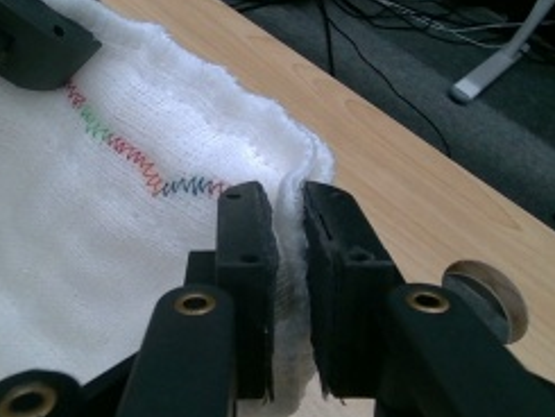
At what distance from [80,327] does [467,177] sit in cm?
28.2

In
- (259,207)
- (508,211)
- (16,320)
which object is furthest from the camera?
(508,211)

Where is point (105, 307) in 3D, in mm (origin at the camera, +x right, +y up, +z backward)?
(-40, -23, -113)

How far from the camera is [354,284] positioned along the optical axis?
72mm

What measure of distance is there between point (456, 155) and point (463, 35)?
640 mm

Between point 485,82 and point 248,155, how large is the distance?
1662mm

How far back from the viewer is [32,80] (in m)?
0.109

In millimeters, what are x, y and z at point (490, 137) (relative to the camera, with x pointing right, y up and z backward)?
(616, 209, -1471)

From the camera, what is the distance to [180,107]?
10.5 cm

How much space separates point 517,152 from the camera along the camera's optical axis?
1459 millimetres

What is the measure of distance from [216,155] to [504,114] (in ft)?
5.391

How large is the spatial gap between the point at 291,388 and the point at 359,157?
0.246 m

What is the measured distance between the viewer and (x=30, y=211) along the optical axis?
127 mm

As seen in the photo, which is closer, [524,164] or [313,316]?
[313,316]

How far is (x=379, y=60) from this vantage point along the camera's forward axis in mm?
1572

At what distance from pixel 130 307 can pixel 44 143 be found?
45mm

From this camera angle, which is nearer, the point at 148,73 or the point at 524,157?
the point at 148,73

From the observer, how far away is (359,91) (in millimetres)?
1447

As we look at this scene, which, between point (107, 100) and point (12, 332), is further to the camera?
point (12, 332)

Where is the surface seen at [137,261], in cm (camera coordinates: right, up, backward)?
(-3.0, -1.1, -10.4)

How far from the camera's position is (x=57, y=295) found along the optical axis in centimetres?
12.7

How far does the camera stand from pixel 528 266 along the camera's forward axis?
0.303 meters

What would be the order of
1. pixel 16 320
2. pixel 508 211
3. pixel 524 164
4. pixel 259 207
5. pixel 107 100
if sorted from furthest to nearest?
pixel 524 164 → pixel 508 211 → pixel 16 320 → pixel 107 100 → pixel 259 207
